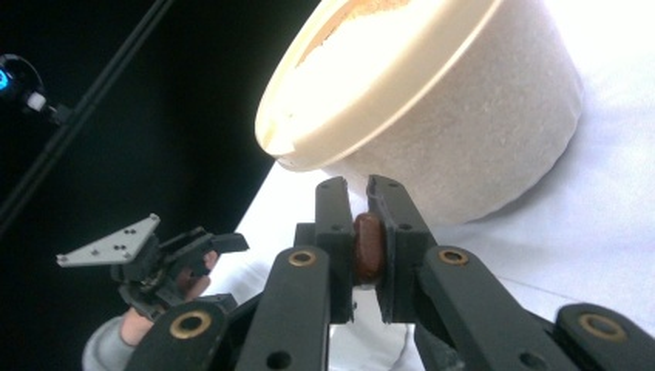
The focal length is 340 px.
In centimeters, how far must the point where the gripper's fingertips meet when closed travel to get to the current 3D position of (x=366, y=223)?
2.2

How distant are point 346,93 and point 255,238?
1.339 feet

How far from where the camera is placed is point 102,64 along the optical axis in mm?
1007

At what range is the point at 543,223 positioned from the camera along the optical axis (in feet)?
0.68

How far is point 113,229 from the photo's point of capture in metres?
1.04

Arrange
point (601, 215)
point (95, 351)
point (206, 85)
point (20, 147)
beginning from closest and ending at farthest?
point (601, 215), point (95, 351), point (20, 147), point (206, 85)

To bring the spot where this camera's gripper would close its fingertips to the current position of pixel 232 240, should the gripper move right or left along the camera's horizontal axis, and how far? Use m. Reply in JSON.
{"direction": "left", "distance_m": 0.119}

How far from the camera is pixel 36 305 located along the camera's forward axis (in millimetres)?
958

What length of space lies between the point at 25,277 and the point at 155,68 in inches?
28.22

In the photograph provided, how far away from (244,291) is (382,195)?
0.40 metres

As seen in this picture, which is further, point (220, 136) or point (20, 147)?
point (220, 136)

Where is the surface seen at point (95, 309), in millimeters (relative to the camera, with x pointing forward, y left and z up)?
(1027, 715, -385)

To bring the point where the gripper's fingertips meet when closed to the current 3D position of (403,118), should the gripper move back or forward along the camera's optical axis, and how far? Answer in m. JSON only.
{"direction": "forward", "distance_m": 0.047}

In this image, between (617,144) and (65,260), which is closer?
(617,144)

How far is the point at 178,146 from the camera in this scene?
1133 millimetres

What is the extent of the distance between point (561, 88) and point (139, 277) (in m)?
0.39

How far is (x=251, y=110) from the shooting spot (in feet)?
4.15

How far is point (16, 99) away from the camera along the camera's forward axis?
917mm

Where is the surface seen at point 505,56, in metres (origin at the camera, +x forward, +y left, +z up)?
(0.156, -0.084, 0.060)

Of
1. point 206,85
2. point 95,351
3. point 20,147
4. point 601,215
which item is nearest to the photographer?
point 601,215

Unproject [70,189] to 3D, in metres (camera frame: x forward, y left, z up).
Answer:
(0.981, 0.756, -0.013)

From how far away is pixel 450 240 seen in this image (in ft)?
0.82

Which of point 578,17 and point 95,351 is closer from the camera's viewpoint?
point 578,17

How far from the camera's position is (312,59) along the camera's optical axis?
253mm

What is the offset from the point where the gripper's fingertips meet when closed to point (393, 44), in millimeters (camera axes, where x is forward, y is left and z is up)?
(27, -19, 65)

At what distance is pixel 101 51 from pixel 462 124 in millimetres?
1183

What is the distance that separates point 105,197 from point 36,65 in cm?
40.4
